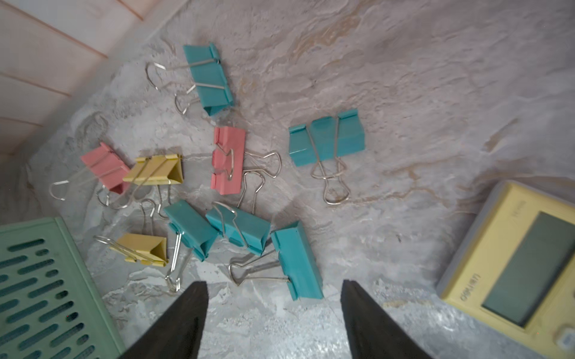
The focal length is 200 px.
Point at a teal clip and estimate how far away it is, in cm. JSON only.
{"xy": [297, 261], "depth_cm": 15.2}
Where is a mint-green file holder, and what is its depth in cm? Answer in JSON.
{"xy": [41, 280], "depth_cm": 20.2}
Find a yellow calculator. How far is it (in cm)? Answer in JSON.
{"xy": [512, 267], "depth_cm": 11.7}
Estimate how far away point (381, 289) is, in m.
0.149
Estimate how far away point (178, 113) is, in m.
0.192
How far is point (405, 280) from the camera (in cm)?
14.5
